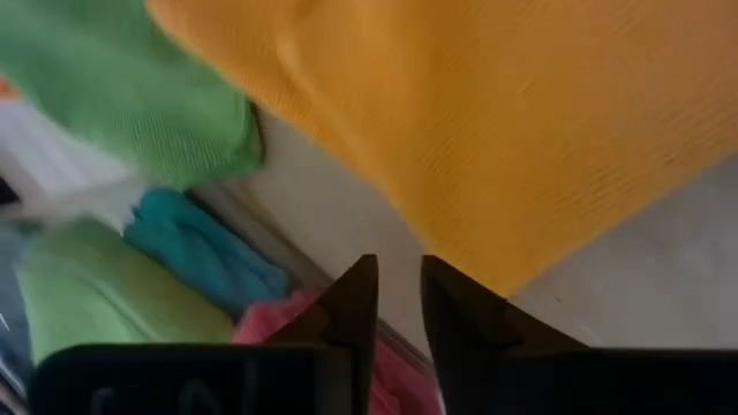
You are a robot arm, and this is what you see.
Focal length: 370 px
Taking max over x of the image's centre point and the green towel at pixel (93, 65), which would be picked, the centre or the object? the centre
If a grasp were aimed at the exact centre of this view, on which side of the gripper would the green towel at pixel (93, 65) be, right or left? left
